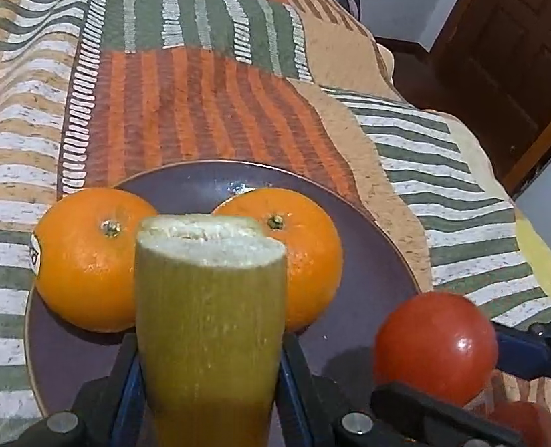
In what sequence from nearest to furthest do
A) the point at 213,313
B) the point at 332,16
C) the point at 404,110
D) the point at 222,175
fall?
the point at 213,313
the point at 222,175
the point at 404,110
the point at 332,16

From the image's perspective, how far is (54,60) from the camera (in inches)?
9.50

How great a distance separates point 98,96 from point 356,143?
19.0 centimetres

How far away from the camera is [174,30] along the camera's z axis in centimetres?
32.1

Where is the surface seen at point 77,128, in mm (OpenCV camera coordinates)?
(-123, -62, 233)

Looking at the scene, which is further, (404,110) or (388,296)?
(404,110)

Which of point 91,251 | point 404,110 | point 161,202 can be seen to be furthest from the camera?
point 404,110

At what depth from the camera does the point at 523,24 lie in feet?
4.889

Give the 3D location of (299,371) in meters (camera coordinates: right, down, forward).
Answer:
(0.007, 0.036, 0.096)

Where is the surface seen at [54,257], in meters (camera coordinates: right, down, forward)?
(-0.083, 0.013, 0.139)

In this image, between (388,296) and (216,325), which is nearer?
(216,325)

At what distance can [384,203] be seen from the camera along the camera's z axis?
27.3 cm

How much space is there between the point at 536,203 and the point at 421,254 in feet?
3.885

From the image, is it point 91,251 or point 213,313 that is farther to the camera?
point 91,251

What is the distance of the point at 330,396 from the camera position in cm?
8.8

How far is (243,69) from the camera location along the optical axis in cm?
33.3

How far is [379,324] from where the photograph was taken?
0.676ft

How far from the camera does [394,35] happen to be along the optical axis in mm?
1923

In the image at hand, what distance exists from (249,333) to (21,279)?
5.33 inches

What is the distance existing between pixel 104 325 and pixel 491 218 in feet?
0.949

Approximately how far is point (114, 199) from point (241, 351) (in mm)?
101

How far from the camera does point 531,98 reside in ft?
5.111

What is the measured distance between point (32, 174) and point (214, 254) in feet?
0.542
